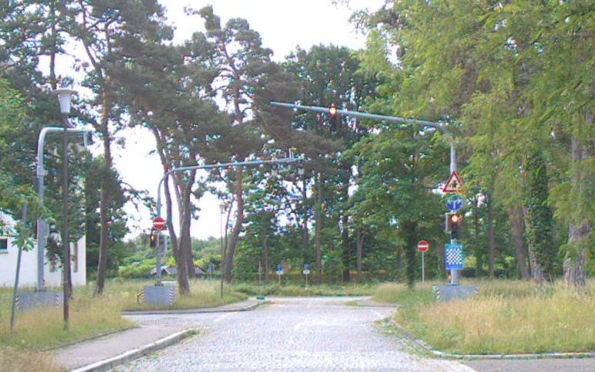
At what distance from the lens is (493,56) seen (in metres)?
13.5

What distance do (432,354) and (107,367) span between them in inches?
283

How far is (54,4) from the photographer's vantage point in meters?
58.9

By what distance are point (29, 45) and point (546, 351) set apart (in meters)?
41.0

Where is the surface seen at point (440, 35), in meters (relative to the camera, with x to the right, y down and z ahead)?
(1.77, -1.77, 15.45)

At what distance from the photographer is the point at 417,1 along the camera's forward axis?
13868 mm

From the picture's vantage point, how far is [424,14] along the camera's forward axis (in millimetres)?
13909

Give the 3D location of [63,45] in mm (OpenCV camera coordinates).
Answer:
(-10586, -6019, 57726)

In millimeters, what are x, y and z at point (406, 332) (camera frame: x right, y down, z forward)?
(3042, 3882, 34470)

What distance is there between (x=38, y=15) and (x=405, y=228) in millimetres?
26747

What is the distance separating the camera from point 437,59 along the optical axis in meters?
13.0

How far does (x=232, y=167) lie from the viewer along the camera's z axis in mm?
61224

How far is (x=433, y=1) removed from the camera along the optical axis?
1395 cm

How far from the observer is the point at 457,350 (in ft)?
82.9

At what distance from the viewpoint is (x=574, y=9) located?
14133mm

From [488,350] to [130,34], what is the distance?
39732 mm

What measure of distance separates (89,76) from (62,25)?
99.9 inches
